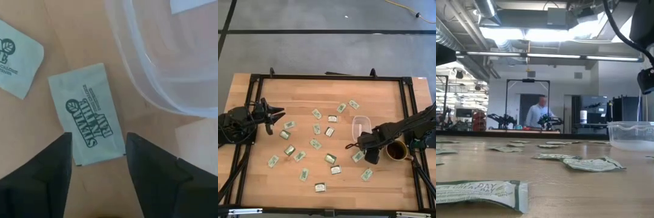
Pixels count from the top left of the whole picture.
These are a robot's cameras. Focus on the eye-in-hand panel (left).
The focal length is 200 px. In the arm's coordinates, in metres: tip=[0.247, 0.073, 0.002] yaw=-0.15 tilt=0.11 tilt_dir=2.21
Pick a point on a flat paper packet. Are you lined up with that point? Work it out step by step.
Flat paper packet: pixel (88, 114)
Going straight down, the gripper lands at: (101, 133)
Gap right in the image ≈ -0.008 m
Gap up in the image ≈ 0.013 m
Image right, in the arm's axes = (cos(yaw), sin(yaw)) = (cos(-0.15), sin(-0.15)) = (0.989, -0.149)
Image up, in the arm's axes = (-sin(yaw), cos(yaw)) = (0.149, 0.989)
Move = gap right * image right + gap up * image up = -0.008 * (0.989, -0.149) + 0.013 * (0.149, 0.989) = (-0.006, 0.014) m
New position = tip + move = (0.247, 0.073) + (-0.006, 0.014) = (0.241, 0.087) m
Distance to move = sqrt((-0.006)^2 + 0.014^2) = 0.015 m
Lined up (within 0.02 m)? 0.015 < 0.02, so yes
